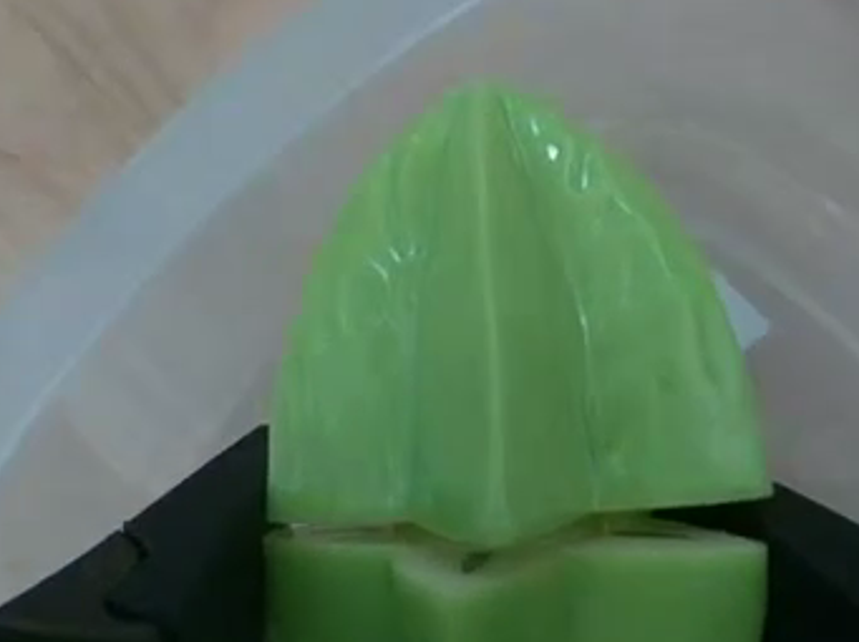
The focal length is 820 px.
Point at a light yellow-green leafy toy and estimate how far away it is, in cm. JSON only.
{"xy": [517, 625], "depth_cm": 7.3}
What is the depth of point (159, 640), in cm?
5.9
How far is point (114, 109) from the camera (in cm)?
14.8
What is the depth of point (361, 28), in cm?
14.0
